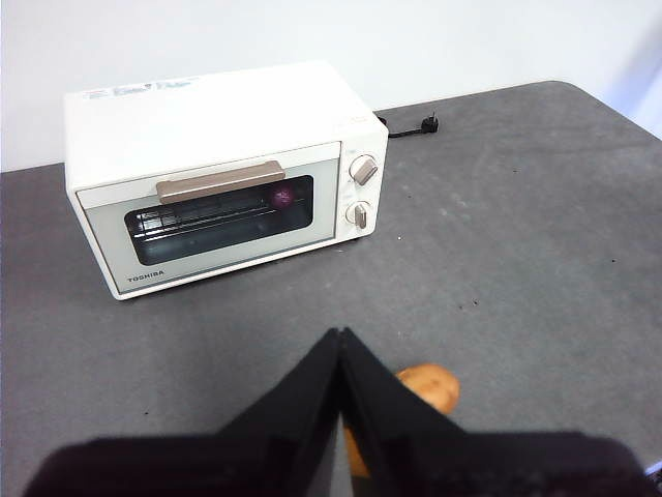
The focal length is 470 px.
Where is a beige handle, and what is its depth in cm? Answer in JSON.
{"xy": [205, 185], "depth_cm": 49.7}
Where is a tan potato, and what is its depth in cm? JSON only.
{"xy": [428, 380], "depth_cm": 50.4}
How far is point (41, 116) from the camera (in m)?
0.786
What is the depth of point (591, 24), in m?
1.093
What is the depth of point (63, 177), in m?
0.821
